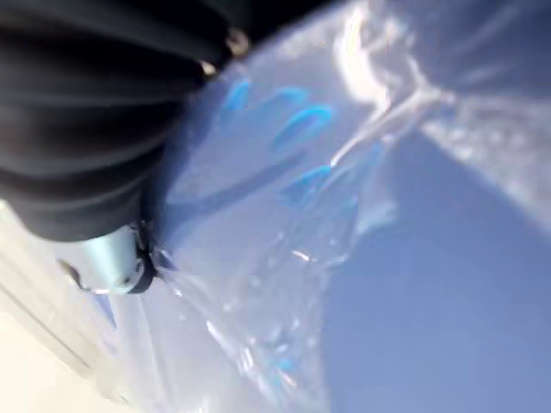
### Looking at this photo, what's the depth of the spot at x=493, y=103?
3.6 in.

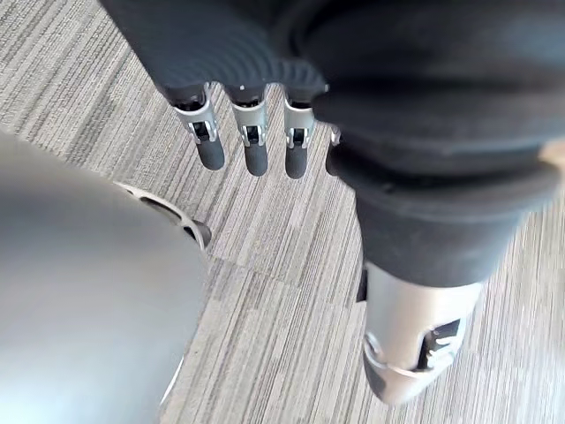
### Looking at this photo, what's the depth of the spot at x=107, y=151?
20.8 in.

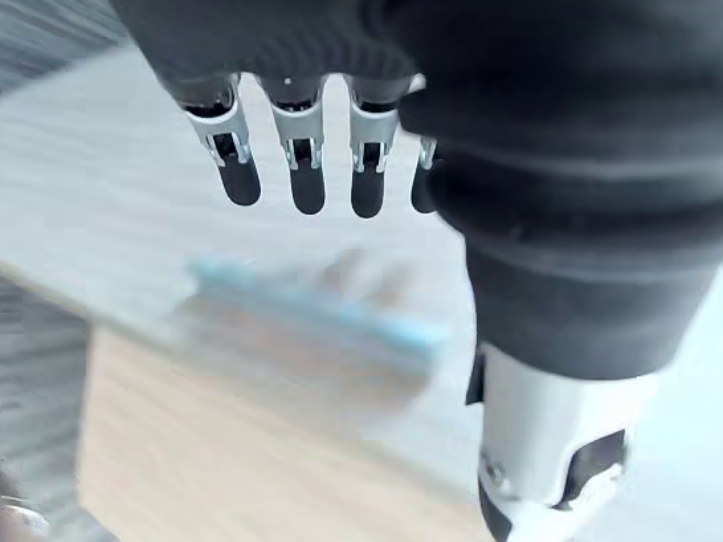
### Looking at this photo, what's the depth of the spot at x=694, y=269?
2.1 in.

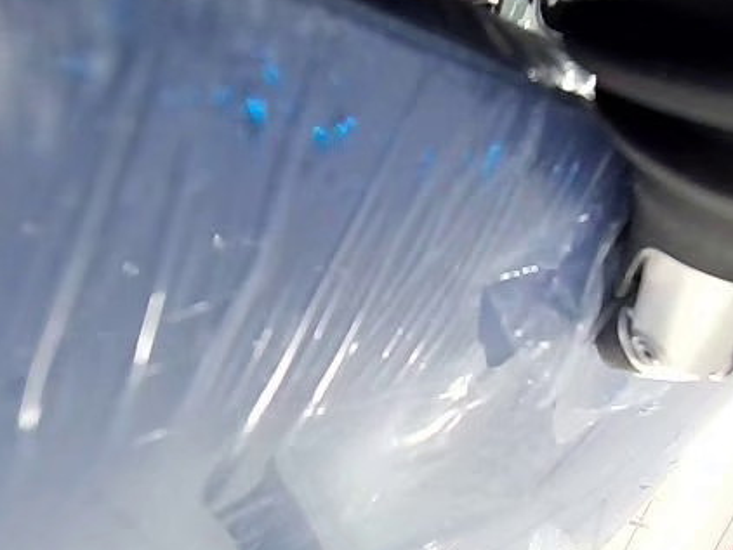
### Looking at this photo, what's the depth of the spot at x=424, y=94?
2.8 in.

